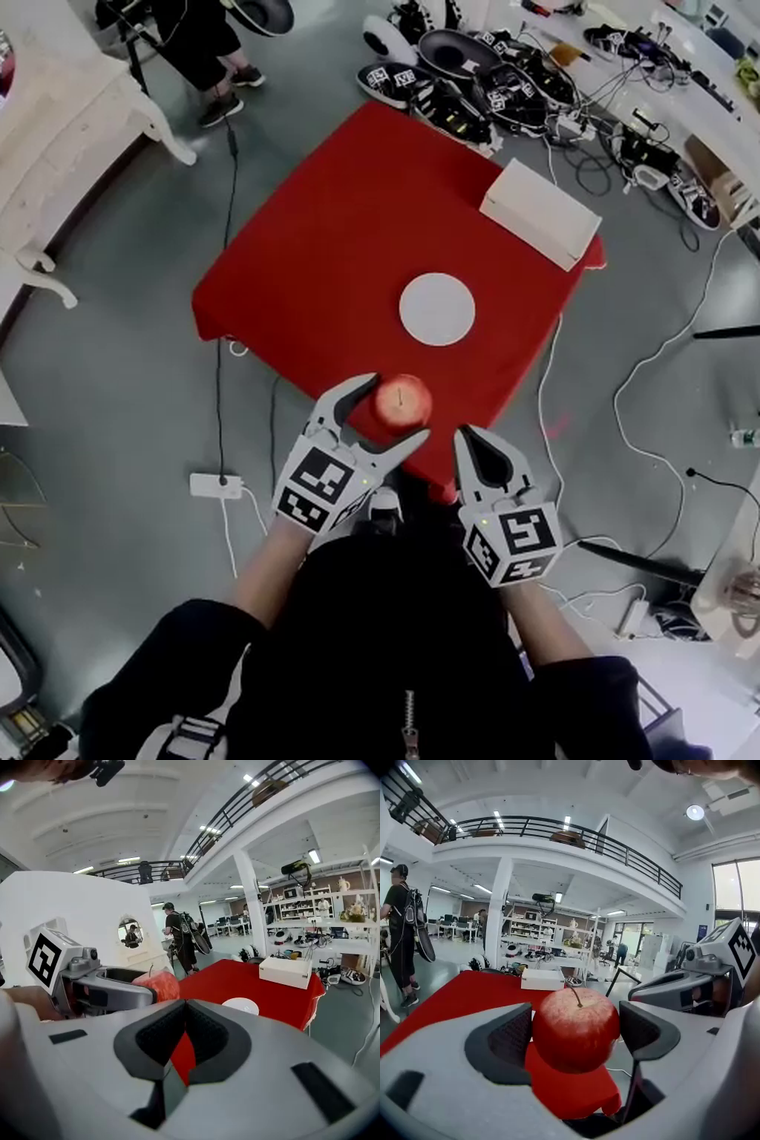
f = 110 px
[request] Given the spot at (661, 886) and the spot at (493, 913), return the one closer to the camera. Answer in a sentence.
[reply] It's the spot at (493, 913).
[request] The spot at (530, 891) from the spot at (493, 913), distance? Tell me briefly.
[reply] roughly 340 centimeters
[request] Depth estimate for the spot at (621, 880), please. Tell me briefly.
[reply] About 217 centimeters from the camera.
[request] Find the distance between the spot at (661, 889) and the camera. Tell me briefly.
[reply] Looks like 232 centimeters.
